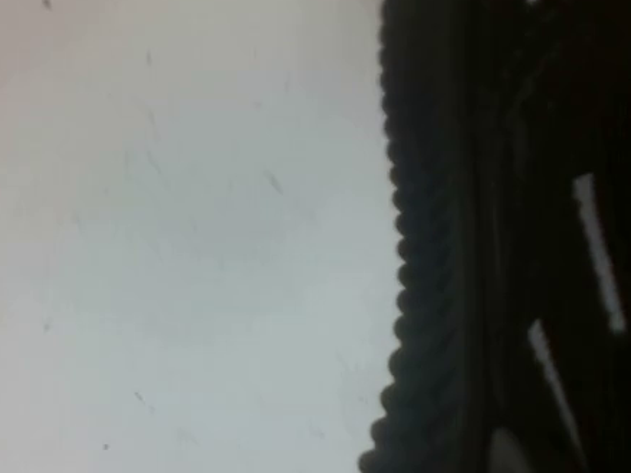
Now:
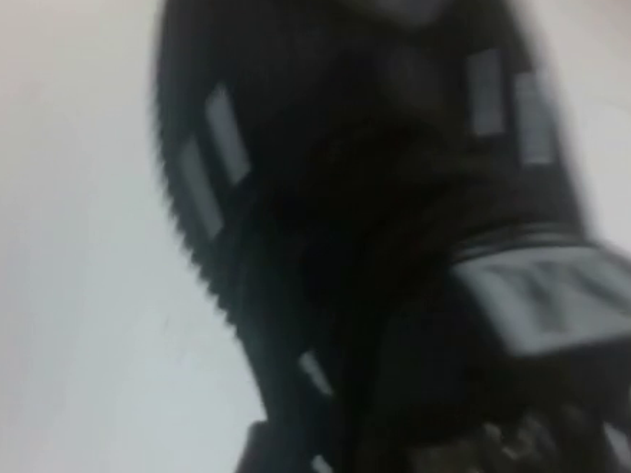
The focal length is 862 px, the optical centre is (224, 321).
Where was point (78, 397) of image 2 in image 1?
out of view
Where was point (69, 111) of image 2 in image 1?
out of view
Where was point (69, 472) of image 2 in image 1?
out of view
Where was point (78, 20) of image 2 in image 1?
out of view
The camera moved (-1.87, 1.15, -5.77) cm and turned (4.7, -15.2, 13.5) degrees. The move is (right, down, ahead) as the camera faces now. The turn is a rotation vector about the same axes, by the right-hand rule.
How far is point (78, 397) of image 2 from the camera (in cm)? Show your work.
Match in image 1: out of view, so can't triangulate
Estimated depth ≈ 43.2 cm
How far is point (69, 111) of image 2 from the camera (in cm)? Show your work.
Match in image 1: out of view, so can't triangulate
Estimated depth ≈ 46.1 cm
